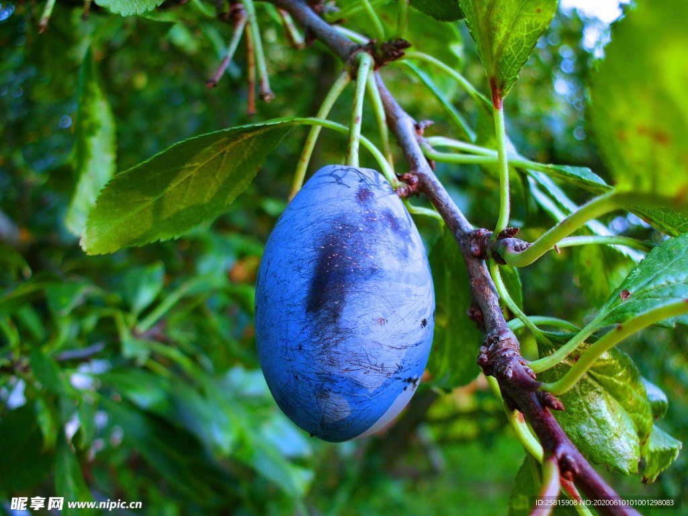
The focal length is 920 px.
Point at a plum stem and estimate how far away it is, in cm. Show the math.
Location: (316, 131)
Edges: (289, 198), (345, 70)
Apparent size = √((345 - 289)² + (198 - 70)²) = 140 px
Real size ≈ 2.4 cm
Depth = focal length · real size / apparent size = 920 · 2.4 / 140 = 15.8 cm
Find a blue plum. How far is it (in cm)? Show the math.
Location: (344, 306)
Edges: (340, 439), (348, 167)
Apparent size = √((348 - 340)² + (439 - 167)²) = 272 px
Real size ≈ 4.2 cm
Depth = focal length · real size / apparent size = 920 · 4.2 / 272 = 14.2 cm
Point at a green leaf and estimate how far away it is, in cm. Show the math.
Location: (180, 187)
Edges: (81, 242), (297, 120)
Apparent size = √((297 - 81)² + (242 - 120)²) = 248 px
Real size ≈ 4.2 cm
Depth = focal length · real size / apparent size = 920 · 4.2 / 248 = 15.6 cm
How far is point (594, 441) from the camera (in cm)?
14.4
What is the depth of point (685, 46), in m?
0.10
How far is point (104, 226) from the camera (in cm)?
15.6
